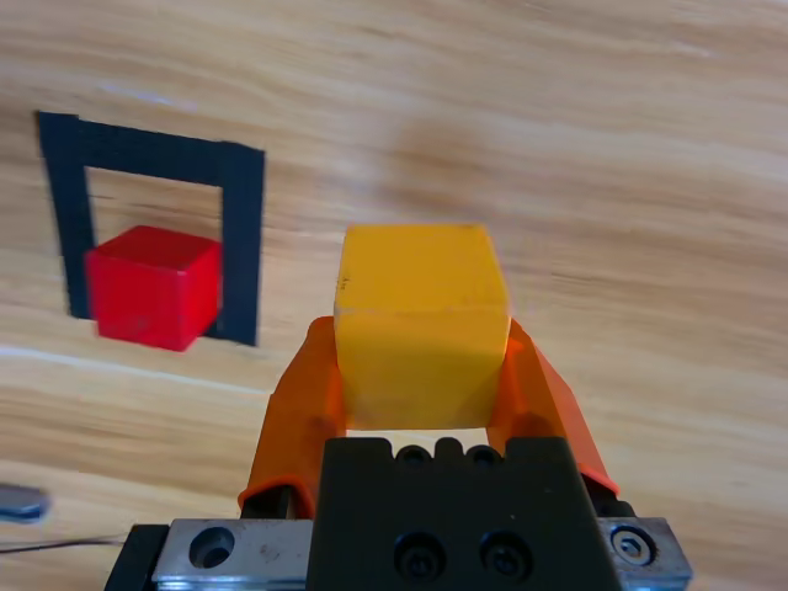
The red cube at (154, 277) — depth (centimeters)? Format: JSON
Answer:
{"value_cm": 19.5}
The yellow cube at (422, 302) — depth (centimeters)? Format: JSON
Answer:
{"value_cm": 11.0}
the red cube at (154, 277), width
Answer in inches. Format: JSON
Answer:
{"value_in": 2.3}
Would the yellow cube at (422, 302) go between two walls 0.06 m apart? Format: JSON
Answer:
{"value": true}
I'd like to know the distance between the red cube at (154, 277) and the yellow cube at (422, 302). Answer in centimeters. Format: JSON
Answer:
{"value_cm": 13.5}
